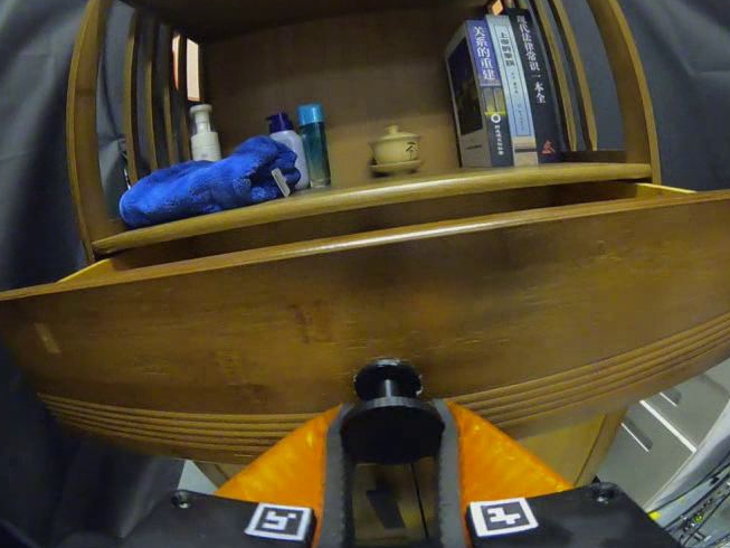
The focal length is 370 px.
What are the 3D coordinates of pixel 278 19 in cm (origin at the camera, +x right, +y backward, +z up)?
(-17.5, -51.1, 54.1)

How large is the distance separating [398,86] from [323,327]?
600 mm

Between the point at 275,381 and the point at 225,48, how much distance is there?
28.31 inches

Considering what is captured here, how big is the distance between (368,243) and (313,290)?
0.03 metres

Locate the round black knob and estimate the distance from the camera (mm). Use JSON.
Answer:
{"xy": [389, 407], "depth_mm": 115}

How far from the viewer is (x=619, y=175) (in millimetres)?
262

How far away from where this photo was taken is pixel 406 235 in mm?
143

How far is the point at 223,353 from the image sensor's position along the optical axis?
0.16 m

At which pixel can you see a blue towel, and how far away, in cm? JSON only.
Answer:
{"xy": [207, 182], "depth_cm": 32.4}

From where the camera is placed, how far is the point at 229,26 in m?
0.49

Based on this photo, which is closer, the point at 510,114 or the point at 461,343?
the point at 461,343

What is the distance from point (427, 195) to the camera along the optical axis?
28.0cm

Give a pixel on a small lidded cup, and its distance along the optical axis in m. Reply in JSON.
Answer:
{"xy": [396, 149], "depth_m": 0.532}

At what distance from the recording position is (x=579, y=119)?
36.7 centimetres

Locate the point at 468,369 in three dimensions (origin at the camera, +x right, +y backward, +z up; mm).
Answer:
(48, -160, -51)

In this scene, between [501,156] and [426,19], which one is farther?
[426,19]

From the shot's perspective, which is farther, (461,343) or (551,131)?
(551,131)

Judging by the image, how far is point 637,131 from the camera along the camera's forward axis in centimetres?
25.5

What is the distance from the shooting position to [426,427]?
0.376 ft

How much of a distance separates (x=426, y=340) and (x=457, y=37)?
539 millimetres
